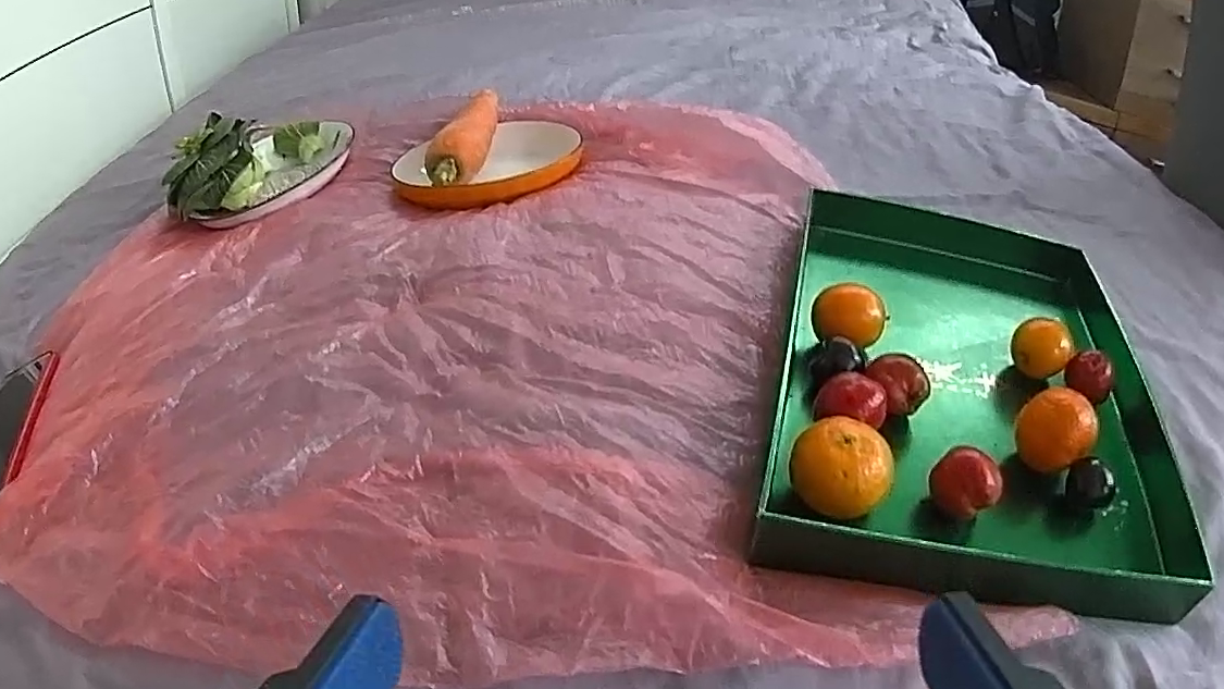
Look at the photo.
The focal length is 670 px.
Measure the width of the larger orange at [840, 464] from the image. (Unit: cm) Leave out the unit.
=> 4.4
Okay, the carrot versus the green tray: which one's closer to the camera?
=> green tray
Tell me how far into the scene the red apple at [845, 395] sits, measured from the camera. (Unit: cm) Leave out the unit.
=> 30.3
